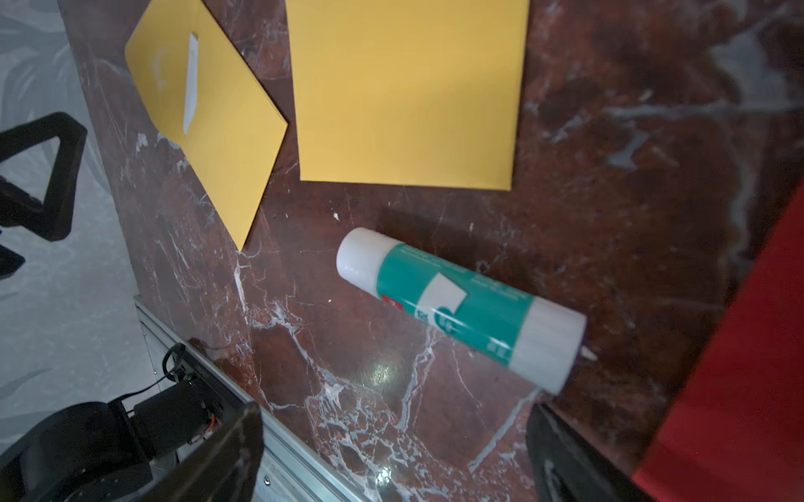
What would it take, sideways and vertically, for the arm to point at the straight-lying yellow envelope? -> Right: 0.1in; up: 3.6in
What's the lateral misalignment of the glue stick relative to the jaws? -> Right: 0.8in
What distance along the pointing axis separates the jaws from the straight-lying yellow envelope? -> About 2.3in
